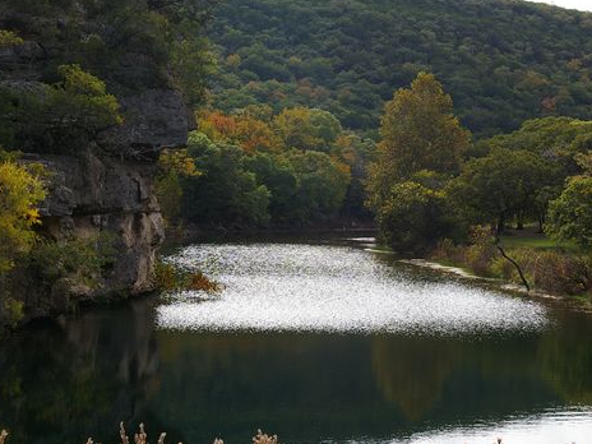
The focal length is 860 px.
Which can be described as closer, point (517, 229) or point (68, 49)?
point (68, 49)

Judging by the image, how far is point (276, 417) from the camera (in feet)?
79.0

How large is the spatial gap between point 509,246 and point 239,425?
42.8 metres

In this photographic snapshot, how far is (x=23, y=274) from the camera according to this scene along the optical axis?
3615cm

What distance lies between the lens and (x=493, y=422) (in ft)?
78.1

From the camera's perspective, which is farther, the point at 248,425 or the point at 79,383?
the point at 79,383

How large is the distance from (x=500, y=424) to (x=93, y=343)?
55.6 ft

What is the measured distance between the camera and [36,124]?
38.6m

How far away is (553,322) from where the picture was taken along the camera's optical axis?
39.8 m

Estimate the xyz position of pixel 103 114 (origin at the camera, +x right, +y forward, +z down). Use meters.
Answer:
(-8.63, 38.88, -4.85)

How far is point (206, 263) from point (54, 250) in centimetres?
2783

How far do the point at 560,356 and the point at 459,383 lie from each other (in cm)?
639

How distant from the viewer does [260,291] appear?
48.6 metres

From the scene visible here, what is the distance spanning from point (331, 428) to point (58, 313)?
19453mm

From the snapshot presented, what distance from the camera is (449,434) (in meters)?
22.7

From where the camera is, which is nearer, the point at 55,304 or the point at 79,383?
the point at 79,383

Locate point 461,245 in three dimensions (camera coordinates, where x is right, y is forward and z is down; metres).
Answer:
(13.37, 68.88, 1.91)

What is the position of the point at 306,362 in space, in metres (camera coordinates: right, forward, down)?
(0.39, 30.98, 5.11)

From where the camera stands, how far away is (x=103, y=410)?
24864mm

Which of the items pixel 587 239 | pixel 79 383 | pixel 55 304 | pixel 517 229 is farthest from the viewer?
pixel 517 229

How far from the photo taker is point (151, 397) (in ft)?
86.4

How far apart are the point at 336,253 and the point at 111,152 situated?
3065cm

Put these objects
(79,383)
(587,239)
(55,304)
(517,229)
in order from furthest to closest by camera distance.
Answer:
1. (517,229)
2. (587,239)
3. (55,304)
4. (79,383)
